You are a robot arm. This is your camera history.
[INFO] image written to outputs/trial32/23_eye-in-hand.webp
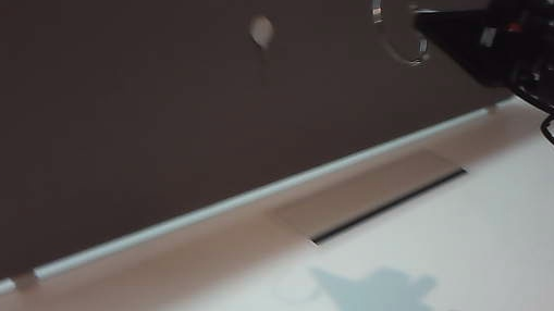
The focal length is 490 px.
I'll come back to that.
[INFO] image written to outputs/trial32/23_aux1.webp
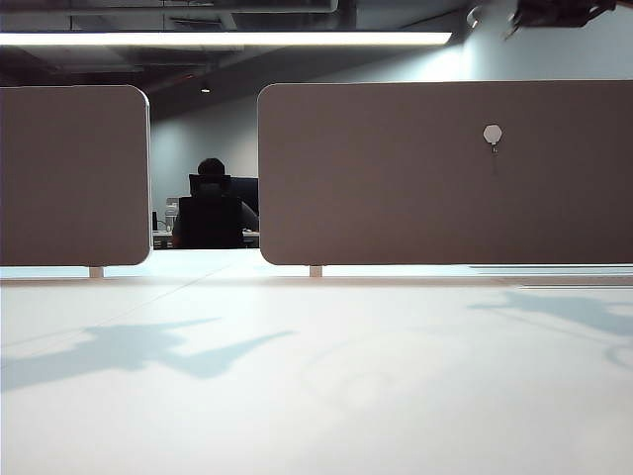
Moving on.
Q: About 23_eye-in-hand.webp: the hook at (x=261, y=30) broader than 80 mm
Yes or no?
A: no
